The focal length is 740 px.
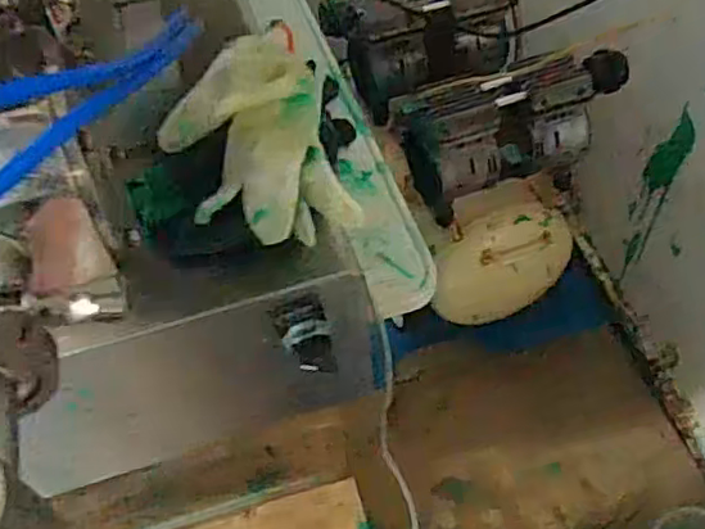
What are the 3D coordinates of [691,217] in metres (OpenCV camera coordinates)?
(0.537, -0.074, 1.176)

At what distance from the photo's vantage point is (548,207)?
1190 millimetres

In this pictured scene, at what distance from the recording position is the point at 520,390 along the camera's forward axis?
1.276 m

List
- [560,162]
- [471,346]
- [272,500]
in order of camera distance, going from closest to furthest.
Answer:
[272,500] < [560,162] < [471,346]

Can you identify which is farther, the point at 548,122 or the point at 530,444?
the point at 530,444

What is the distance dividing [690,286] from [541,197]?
0.993 ft

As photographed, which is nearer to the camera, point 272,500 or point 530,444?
point 272,500

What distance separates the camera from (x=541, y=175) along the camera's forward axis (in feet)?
3.781

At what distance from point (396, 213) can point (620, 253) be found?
0.865m

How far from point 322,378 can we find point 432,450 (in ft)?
1.159

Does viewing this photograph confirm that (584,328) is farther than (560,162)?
Yes

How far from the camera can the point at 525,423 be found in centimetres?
125.7

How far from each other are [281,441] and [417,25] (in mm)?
680

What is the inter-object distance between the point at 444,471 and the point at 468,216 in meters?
0.416

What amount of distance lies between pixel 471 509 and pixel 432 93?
2.167 ft

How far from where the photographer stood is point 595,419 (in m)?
1.262

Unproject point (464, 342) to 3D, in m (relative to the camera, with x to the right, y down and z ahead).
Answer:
(0.194, 0.135, 1.287)

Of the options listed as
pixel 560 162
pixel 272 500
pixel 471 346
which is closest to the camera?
pixel 272 500

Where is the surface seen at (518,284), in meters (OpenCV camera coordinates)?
(0.276, 0.033, 1.240)

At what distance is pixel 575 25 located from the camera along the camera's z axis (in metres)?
1.120

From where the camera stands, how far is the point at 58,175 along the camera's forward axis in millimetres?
278

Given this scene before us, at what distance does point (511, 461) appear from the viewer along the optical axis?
4.038ft

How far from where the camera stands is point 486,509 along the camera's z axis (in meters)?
1.198
